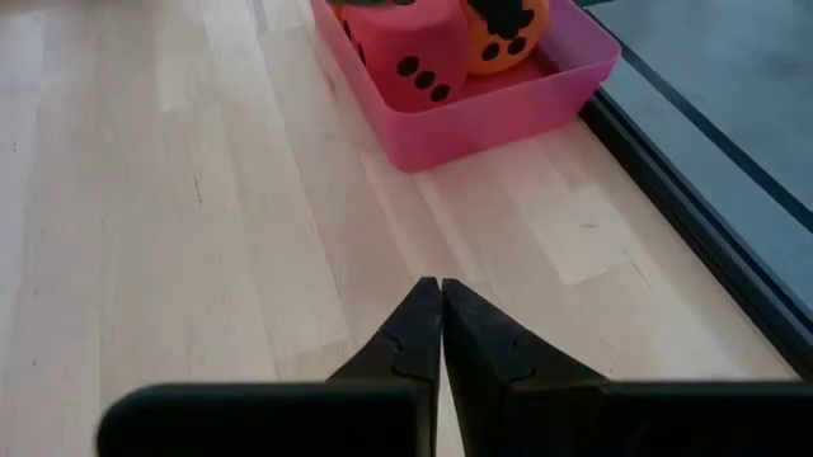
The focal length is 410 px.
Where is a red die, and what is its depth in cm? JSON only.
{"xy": [408, 33], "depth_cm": 27.9}
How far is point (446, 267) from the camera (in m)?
0.27
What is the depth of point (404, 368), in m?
0.06
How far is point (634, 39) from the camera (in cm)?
185.5
